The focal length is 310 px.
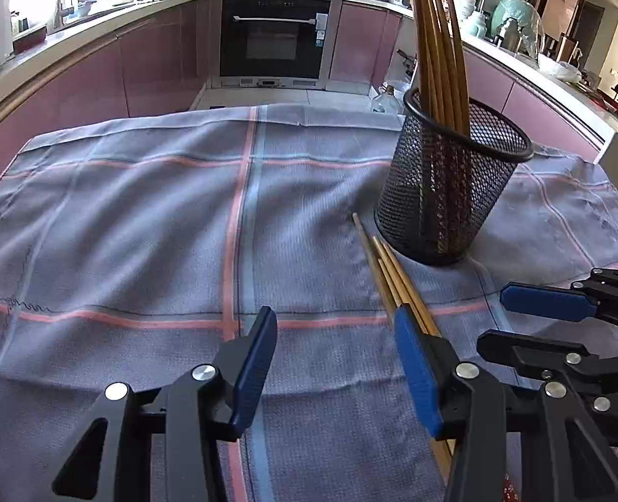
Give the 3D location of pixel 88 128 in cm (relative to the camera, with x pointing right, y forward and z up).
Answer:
(-25.8, 26.7, 13.4)

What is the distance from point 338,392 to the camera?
0.473 feet

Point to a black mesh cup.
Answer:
[448,190]

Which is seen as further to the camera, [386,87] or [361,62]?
[361,62]

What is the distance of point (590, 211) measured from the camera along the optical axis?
0.932 feet

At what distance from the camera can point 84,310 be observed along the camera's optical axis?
147 millimetres

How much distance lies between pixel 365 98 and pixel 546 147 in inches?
80.89

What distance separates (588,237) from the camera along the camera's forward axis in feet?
0.820

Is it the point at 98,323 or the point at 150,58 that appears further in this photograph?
the point at 150,58

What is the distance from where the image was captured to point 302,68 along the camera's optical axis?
2.042 m

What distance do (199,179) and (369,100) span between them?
2281 mm

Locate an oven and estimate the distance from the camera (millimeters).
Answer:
(277,39), 1844 millimeters

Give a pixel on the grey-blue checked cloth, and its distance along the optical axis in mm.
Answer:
[131, 230], 189 mm

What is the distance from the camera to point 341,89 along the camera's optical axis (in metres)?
2.187

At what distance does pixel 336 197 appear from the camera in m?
0.233

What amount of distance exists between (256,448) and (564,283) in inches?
10.54

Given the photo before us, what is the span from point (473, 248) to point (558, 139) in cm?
74.1

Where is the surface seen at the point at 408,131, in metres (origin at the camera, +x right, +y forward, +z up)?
(0.059, 0.169, 0.072)

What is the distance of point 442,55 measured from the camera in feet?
0.546

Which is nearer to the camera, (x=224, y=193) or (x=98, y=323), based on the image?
(x=98, y=323)
